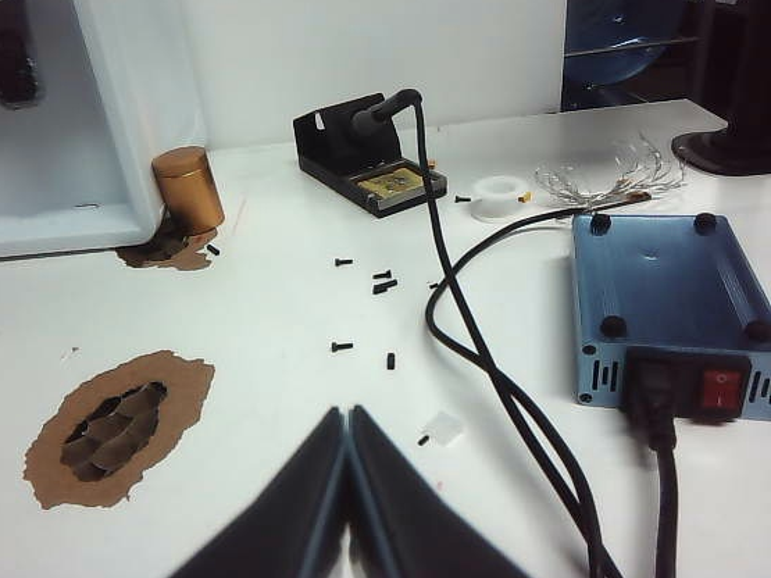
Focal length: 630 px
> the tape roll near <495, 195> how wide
4 cm.
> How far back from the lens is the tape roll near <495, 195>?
53 cm.
